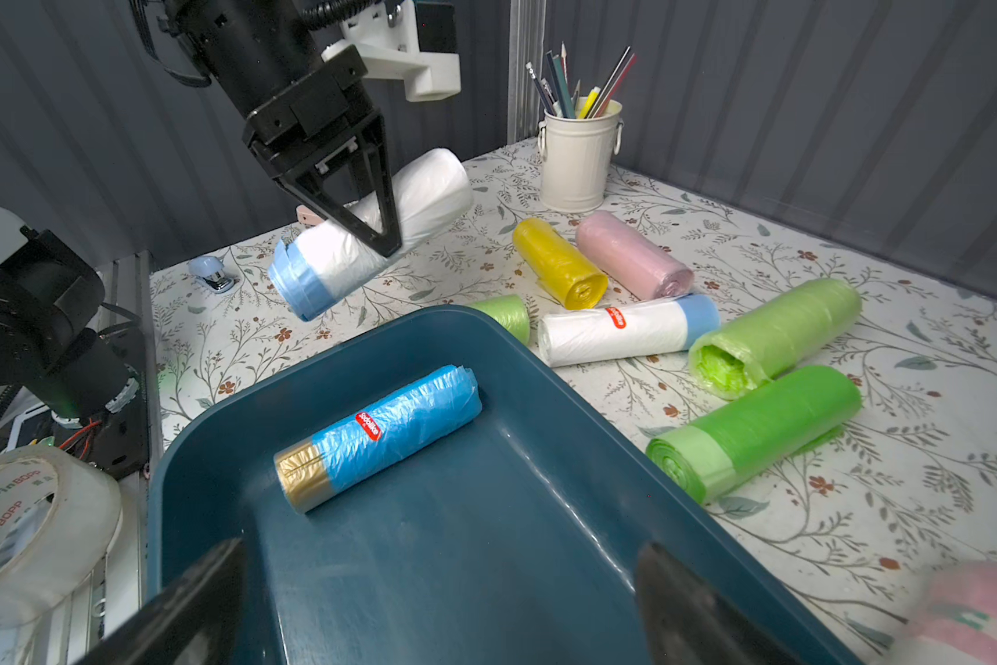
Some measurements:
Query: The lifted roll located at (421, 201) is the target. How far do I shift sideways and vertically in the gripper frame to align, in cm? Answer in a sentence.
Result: To center the lifted roll located at (421, 201) on the tool axis, the gripper moves 1.7 centimetres to the left and 5.0 centimetres up.
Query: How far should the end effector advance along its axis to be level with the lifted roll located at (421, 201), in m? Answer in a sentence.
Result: The remaining forward travel before the fingers are even with the lifted roll located at (421, 201) is 0.209 metres.
